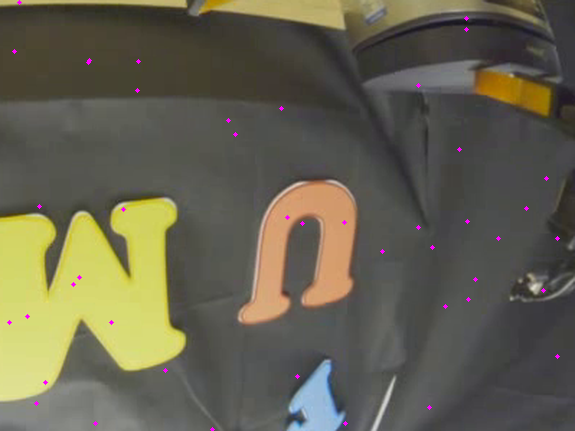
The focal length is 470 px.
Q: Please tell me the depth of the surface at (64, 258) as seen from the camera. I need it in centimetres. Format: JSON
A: {"result_cm": 60.5}
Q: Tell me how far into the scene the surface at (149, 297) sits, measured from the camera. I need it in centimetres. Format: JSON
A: {"result_cm": 72.2}
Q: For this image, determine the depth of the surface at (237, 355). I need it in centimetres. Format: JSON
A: {"result_cm": 92.2}
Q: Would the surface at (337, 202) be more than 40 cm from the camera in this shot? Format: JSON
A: {"result": true}
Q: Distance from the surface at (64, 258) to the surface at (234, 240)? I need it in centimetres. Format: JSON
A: {"result_cm": 31.7}
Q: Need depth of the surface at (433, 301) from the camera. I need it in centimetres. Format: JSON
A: {"result_cm": 128.4}
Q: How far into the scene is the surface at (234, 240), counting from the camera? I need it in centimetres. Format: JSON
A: {"result_cm": 84.0}
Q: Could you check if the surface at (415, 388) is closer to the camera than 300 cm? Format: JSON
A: {"result": true}
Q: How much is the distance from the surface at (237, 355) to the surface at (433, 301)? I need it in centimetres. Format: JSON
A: {"result_cm": 63.2}
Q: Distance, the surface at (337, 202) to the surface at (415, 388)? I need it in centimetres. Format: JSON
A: {"result_cm": 78.1}
